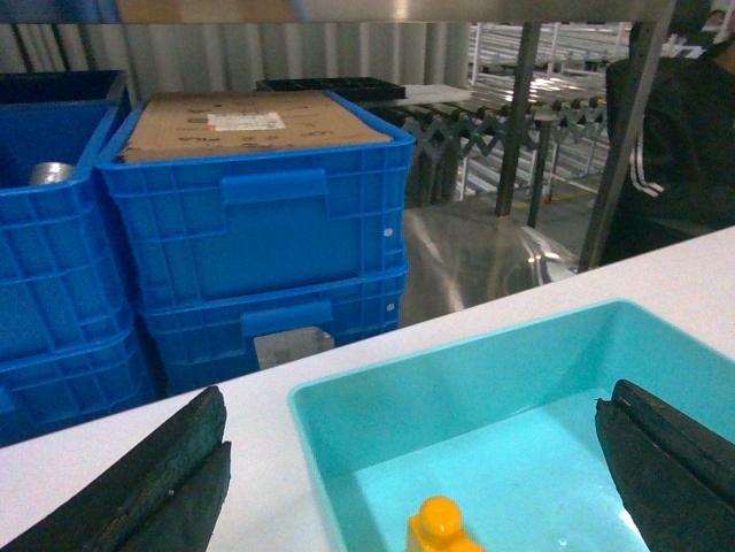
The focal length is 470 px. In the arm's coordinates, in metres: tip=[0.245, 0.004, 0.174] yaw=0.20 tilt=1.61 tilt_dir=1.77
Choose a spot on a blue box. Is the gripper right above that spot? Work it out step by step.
Blue box: at (256, 223)
Where the gripper would land: below the picture
Gap right in the picture ≈ -0.135 m
Gap up in the picture ≈ 0.387 m
Picture right, in the arm's axes = (cos(yaw), sin(yaw)) = (cos(0.20), sin(0.20)) = (0.980, 0.199)
Picture up, in the arm's axes = (-sin(yaw), cos(yaw)) = (-0.199, 0.980)
Move = gap right × picture right + gap up × picture up = -0.135 × (0.980, 0.199) + 0.387 × (-0.199, 0.980) = (-0.209, 0.352) m
Target = tip + move = (0.245, 0.004) + (-0.209, 0.352) = (0.036, 0.356) m
Length of the move = √((-0.209)² + 0.352²) = 0.409 m
Lined up (within 0.02 m)? 0.409 ≥ 0.02, so no
